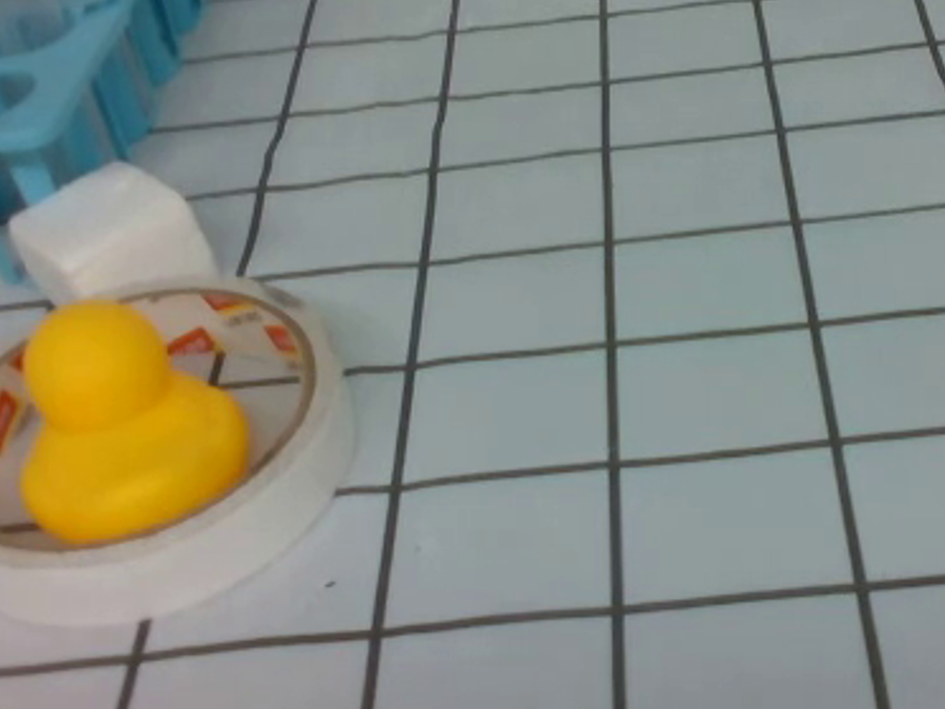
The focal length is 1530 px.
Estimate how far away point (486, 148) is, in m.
0.399
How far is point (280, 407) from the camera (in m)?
0.327
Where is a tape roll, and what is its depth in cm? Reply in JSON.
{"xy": [268, 341], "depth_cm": 33.7}
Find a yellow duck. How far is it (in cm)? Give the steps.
Pixel: (138, 443)
Opposite edges: (134, 308), (134, 532)
Apparent size = 532 − 308 = 224 px
Actual size ≈ 4.5 cm
Depth = focal length × actual size / apparent size = 1530 × 4.5 / 224 = 30.7 cm
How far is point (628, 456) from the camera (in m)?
0.313
